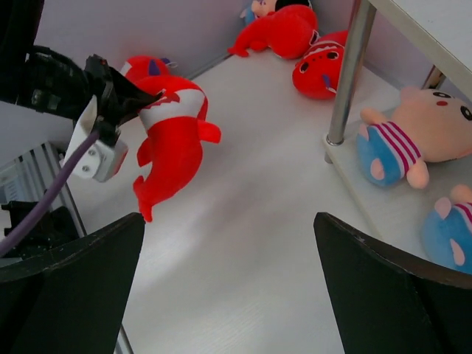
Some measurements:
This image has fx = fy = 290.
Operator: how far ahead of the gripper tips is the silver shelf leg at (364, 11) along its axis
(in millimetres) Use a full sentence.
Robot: Along the gripper's pointing direction, the silver shelf leg at (364, 11) lies ahead of the fingertips by 240 mm.
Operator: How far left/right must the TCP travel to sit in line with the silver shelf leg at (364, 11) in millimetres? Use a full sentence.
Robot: To be in line with the silver shelf leg at (364, 11), the fingertips should slide 137 mm right.
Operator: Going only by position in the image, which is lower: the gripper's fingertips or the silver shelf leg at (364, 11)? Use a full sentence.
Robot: In the image, the gripper's fingertips appear lower than the silver shelf leg at (364, 11).
